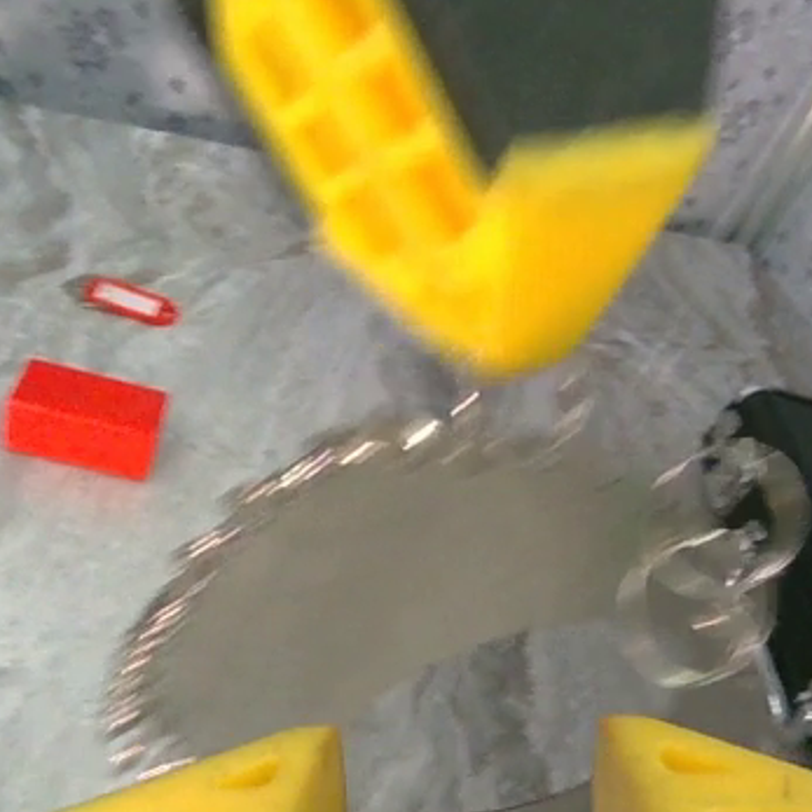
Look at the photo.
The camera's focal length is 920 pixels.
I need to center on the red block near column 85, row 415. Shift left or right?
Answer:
left
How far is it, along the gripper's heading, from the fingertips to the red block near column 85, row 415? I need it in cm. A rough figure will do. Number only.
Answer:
27
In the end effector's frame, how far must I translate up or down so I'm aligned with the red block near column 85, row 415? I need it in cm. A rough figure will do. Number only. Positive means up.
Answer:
-9
